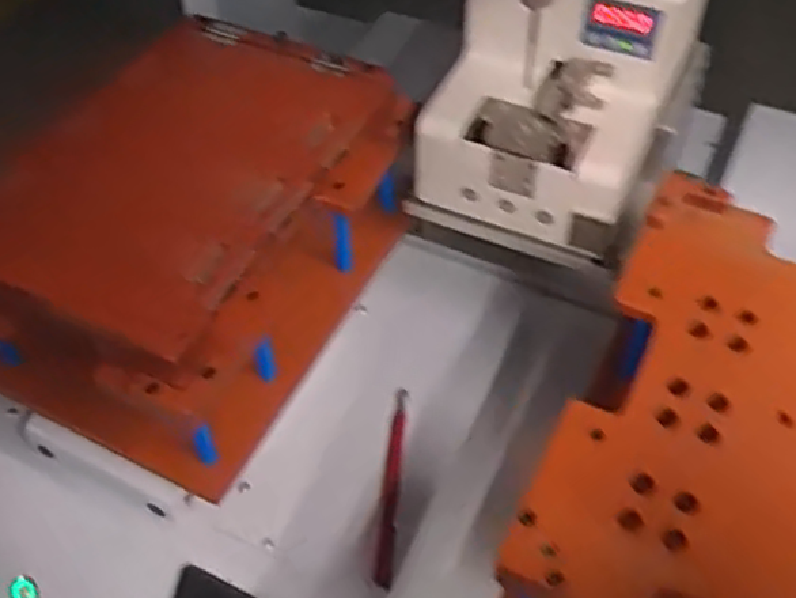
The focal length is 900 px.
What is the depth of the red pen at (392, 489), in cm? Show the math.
Opposite edges: (399, 389), (381, 589)
True span parallel to the image plane ~ 12.7 cm
Span in the image = sqrt((399 - 381)**2 + (589 - 389)**2) = 201 px
Depth = focal length * true span / span in the image = 900 * 12.7 / 201 = 56.9 cm
